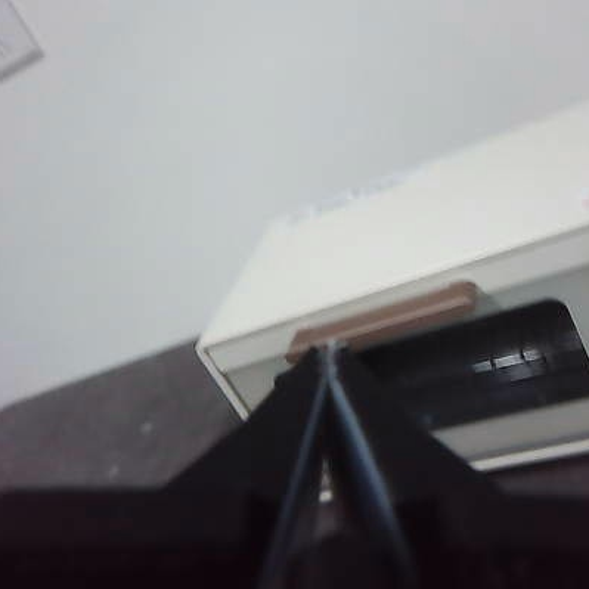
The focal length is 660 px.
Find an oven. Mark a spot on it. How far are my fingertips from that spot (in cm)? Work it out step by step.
Where the fingertips would meet: at (333, 360), depth ≈ 13.4 cm
Oven: at (514, 281), depth ≈ 42.1 cm
Forward = object depth - fingertip depth = 42.1 - 13.4 = 28.7 cm
Right of the fingertips ≈ 11.4 cm
Down from the fingertips ≈ 0.5 cm
Distance = sqrt(forward^2 + right^2 + down^2) = sqrt(28.7^2 + 11.4^2 + 0.5^2) = 30.9 cm
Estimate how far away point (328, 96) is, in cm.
81.3
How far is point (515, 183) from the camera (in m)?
0.484
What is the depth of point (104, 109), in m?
0.855
